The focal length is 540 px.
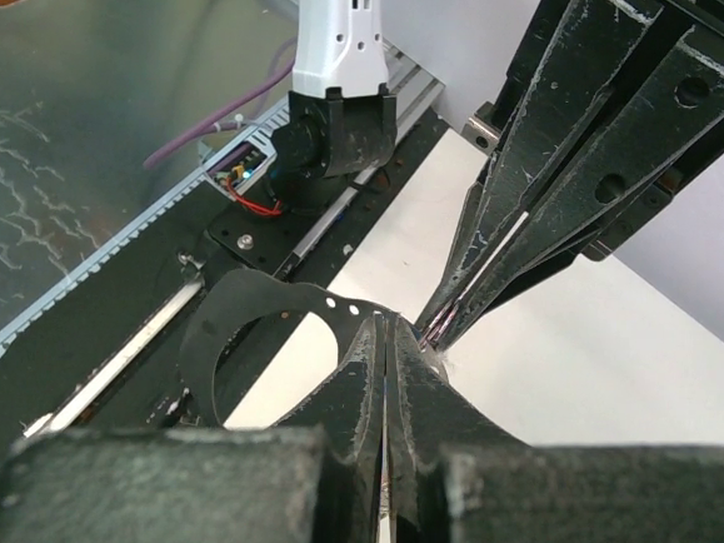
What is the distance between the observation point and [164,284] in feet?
1.469

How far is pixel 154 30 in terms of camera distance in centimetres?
57.5

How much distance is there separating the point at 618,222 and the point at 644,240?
2.062 feet

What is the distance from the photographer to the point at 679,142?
0.452ft

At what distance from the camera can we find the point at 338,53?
39.5 cm

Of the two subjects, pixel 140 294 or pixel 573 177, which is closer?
pixel 573 177

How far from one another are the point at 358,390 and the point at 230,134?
0.501 m

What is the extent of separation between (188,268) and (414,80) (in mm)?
415

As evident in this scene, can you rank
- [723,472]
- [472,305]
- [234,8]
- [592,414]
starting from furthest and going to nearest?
[234,8] → [592,414] → [472,305] → [723,472]

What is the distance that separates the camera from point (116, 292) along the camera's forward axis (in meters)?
0.430

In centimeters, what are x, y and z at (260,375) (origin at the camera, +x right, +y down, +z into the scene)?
(-8.3, 8.6, 45.0)

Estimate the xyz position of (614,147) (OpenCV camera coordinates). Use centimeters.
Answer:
(7.1, -3.5, 14.7)

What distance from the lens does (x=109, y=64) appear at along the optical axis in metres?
0.530

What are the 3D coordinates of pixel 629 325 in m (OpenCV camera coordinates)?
(0.332, 0.067, 0.649)

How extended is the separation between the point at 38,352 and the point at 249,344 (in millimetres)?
151

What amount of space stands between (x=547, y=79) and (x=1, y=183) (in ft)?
1.446

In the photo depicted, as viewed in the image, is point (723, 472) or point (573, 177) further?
point (573, 177)

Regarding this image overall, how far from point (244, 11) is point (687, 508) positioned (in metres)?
0.712

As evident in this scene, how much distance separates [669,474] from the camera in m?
0.031

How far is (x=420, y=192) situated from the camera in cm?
62.1

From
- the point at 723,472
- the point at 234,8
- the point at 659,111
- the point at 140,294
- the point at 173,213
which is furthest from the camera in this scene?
the point at 234,8

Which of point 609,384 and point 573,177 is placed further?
point 609,384

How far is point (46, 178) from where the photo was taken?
0.452m
